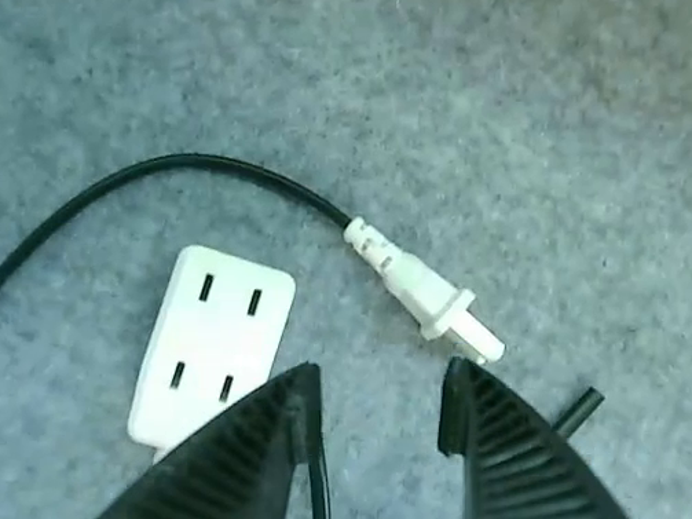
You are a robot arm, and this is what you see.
What is the depth value of the spot at 79,449? Tell me briefly. -> Looks like 0.165 m.
Can you estimate how far the spot at 632,203 is from the spot at 79,449? Tell me briefly. -> About 0.174 m apart.
distance from camera to the spot at 50,80? Tell me briefly. -> Its depth is about 0.168 m.
Tell me the distance from the camera to the spot at 632,203. Tell me briefly. -> Roughly 0.190 m from the viewpoint.
i need the depth for the spot at 399,298
Tell me briefly. -> Somewhere near 0.173 m.
Give the depth of the spot at 87,351 relative to the camera. Tell me briefly. -> The camera is 0.166 m from the spot at 87,351.
Compute the depth of the spot at 567,112 in camera coordinates. Tell me briefly. -> It's 0.189 m away.
What's the depth to the spot at 560,108? Tell me briefly. -> It's about 0.188 m away.
